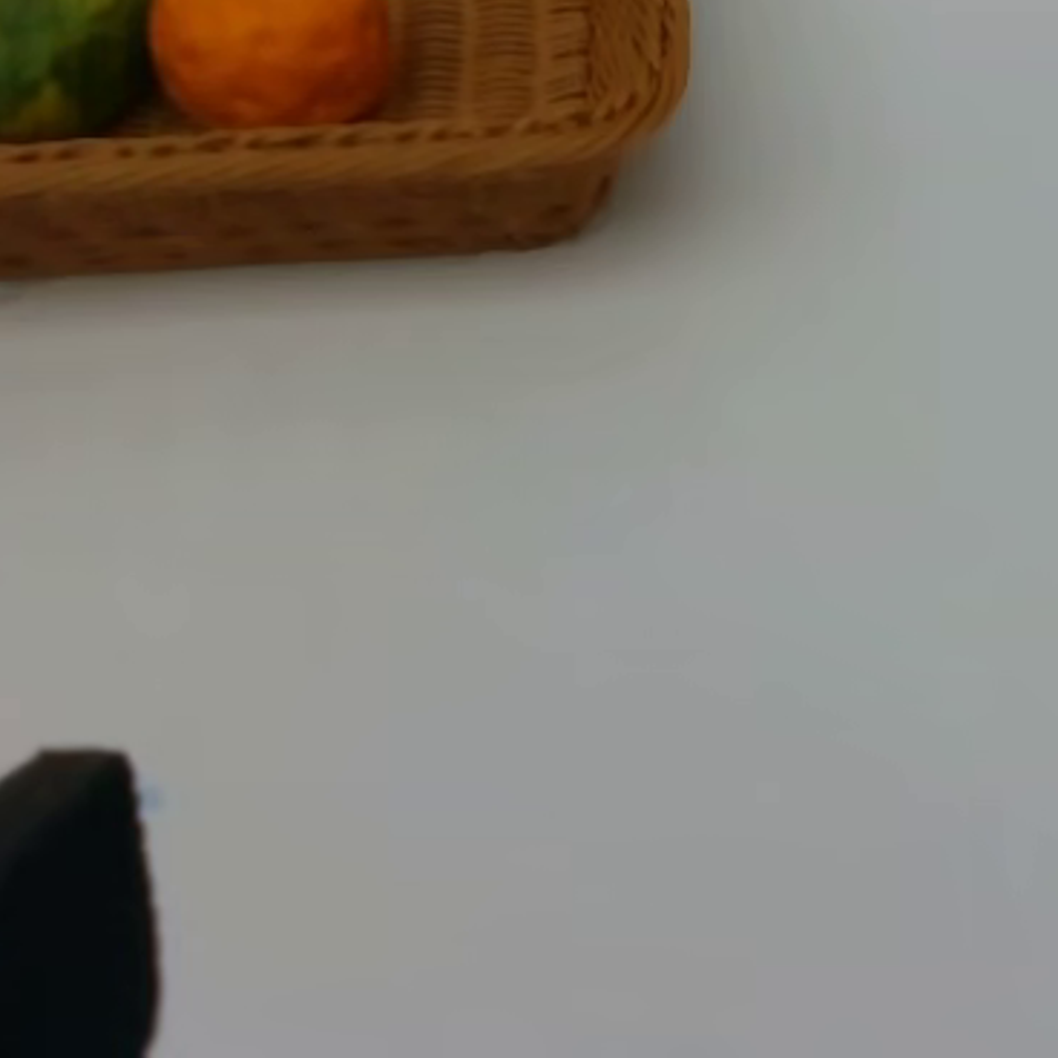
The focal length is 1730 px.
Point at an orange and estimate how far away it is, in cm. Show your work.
Location: (268, 15)
Edges: (150, 21), (386, 21)
Span in pixels = 386 - 150 = 236 px
Actual span: about 7.0 cm
Distance = focal length * actual span / span in pixels = 1730 * 7.0 / 236 = 51.3 cm
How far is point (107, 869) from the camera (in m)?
0.113
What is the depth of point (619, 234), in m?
0.551
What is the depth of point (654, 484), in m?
0.481
